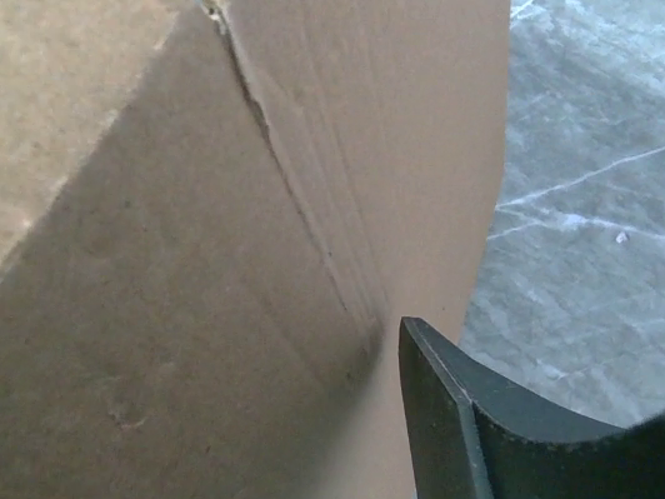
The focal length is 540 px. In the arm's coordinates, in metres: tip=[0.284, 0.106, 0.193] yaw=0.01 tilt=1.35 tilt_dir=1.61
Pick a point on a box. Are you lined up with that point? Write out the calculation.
Box: at (61, 120)
Going straight down, the gripper lands at: (355, 441)
Error right in the picture: about -0.005 m
Error up in the picture: about -0.019 m, ignoring height (the point only appears above the landing spot because of the viewpoint)
Picture right, in the arm's axes = (cos(yaw), sin(yaw)) = (cos(0.01), sin(0.01)) = (1.000, 0.010)
Picture up, in the arm's axes = (-sin(yaw), cos(yaw)) = (-0.010, 1.000)
Move = error right * picture right + error up * picture up = -0.005 * (1.000, 0.010) + (-0.019) * (-0.010, 1.000) = (-0.005, -0.019) m
Target = tip + move = (0.284, 0.106) + (-0.005, -0.019) = (0.279, 0.087) m
Distance to move = sqrt((-0.005)^2 + (-0.019)^2) = 0.01965 m
Lined up (within 0.02 m)? 0.01965 < 0.02, so yes
